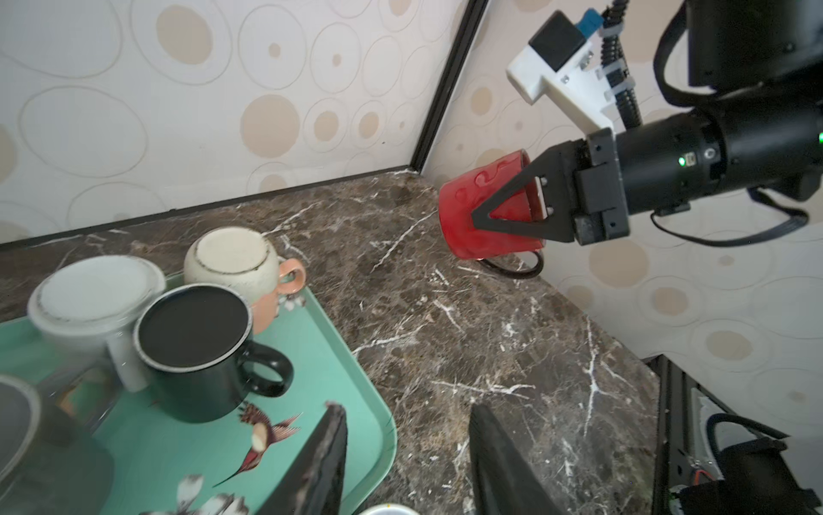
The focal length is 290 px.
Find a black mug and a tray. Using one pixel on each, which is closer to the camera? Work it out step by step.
Black mug: at (198, 351), depth ≈ 22.4 cm
Tray: at (161, 449), depth ≈ 25.0 cm
Compare the depths: 22.4 < 25.0
Closer: black mug
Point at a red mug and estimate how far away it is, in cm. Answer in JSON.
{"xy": [473, 243], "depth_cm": 27.4}
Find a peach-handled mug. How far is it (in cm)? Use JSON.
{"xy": [232, 258], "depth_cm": 29.2}
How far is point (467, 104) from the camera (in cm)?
71.8
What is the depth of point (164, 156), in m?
0.410
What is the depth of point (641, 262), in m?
0.585
